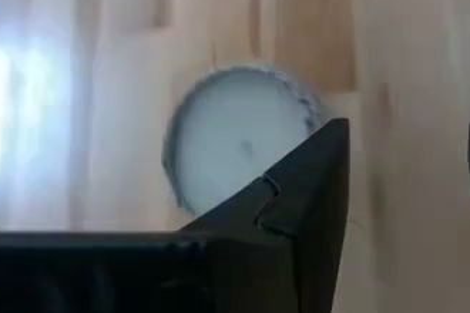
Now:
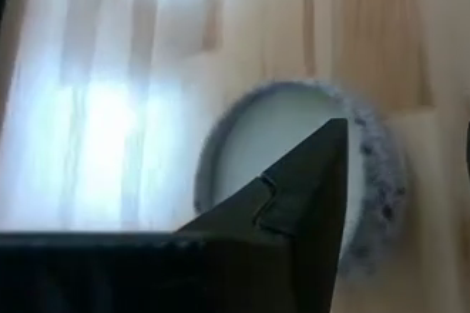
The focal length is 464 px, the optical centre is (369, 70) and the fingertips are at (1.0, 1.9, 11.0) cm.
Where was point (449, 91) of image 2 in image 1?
[370, 79]
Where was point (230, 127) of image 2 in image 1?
[193, 103]
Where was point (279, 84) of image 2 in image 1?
[238, 69]
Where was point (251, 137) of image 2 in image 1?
[212, 112]
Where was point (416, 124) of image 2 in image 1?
[343, 103]
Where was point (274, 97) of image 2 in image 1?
[229, 79]
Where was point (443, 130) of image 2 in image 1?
[364, 109]
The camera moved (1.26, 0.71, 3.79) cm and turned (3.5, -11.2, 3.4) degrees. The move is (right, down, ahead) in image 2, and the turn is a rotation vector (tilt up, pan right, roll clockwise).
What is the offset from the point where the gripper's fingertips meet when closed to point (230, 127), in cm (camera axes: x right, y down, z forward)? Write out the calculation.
In image 1: (193, 103)
Lens distortion: small
Without the rotation = (193, 103) rotated by (-3.5, 11.2, -3.4) degrees = (293, 137)
Disparity in x = 293 − 230 = 63 px
Pixels from centre = 293 − 369 = -76 px
Depth = (focal length × move right − pixels from centre × move ahead) / disparity = (464 × 1.26 − (-76) × 3.79) / 63 = (584.64 − (-288.04)) / 63 = 872.68 / 63 = 13.9 cm
Right of the camera = (x − centre x) × depth / focal length = (230 − 369) × 13.9 / 464 = -4.2 cm
Down from the camera = (y − centre y) × depth / focal length = (127 − 70) × 13.9 / 464 = 1.7 cm
Offset = (right, down, depth) − fingertips = (-4.2, 1.7, 13.9) − (1.0, 1.9, 11.0) = (-5.2, -0.2, 2.9) cm
Would the fingertips close on that exact spot? no
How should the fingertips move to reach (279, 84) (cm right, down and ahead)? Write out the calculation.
In image 1: (238, 69)
Lens distortion: small
Without the rotation = (238, 69) rotated by (-3.5, 11.2, -3.4) degrees = (333, 102)
Disparity in x = 333 − 279 = 54 px
Pixels from centre = 333 − 369 = -36 px
Depth = (focal length × move right − pixels from centre × move ahead) / disparity = (464 × 1.26 − (-36) × 3.79) / 54 = (584.64 − (-136.44)) / 54 = 721.08 / 54 = 13.4 cm
Right of the camera = (x − centre x) × depth / focal length = (279 − 369) × 13.4 / 464 = -2.6 cm
Down from the camera = (y − centre y) × depth / focal length = (84 − 70) × 13.4 / 464 = 0.4 cm
Offset = (right, down, depth) − fingertips = (-2.6, 0.4, 13.4) − (1.0, 1.9, 11.0) = (-3.6, -1.5, 2.4) cm
Would the fingertips close on that exact spot? no
